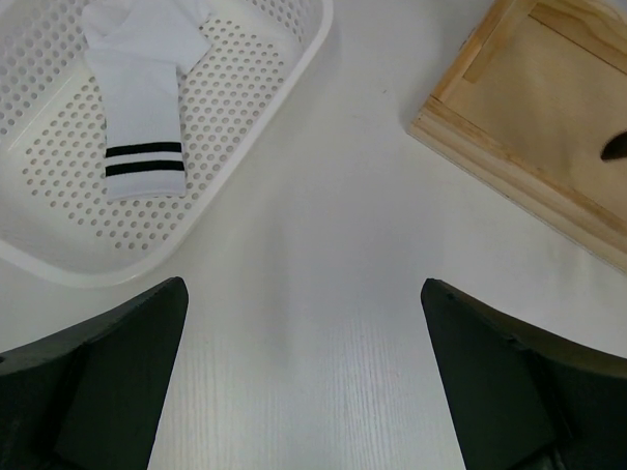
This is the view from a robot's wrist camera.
Ranking point (614,452) and point (338,159) by distance from the camera, which comes out farther?
Answer: point (338,159)
Can you tell how far point (38,195) is from the camera? Measure in cm.
Answer: about 37.5 centimeters
Which is further into the scene, point (25,192) or point (119,374)?
Answer: point (25,192)
I want the depth gap: how far behind point (469,307) is point (353,135)? Measure in cm.
Answer: about 31.4 centimeters
Measure point (614,452) to point (469,307), straight line. Measure in cm.
Answer: about 5.2 centimeters
